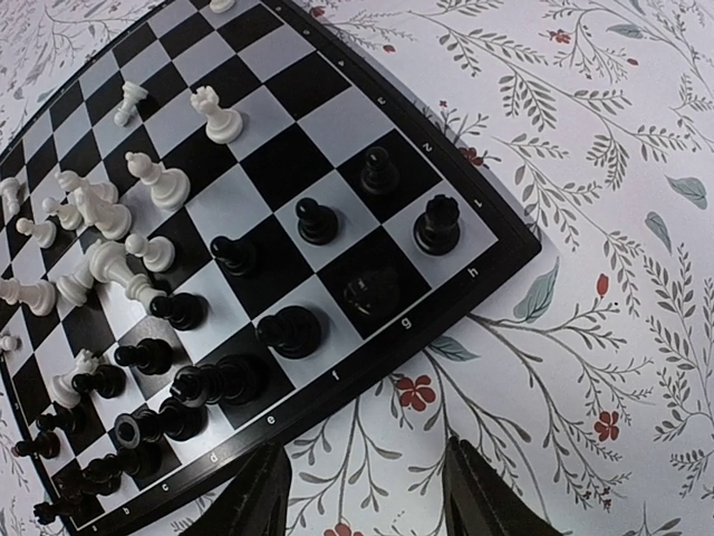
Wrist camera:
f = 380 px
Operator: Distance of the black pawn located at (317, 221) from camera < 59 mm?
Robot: no
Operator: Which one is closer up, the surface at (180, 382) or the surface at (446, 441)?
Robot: surface at (180, 382)
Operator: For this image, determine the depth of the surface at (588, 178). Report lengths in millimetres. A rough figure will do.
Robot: 158
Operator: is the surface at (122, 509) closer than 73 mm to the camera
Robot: no
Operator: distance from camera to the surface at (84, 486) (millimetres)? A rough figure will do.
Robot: 114
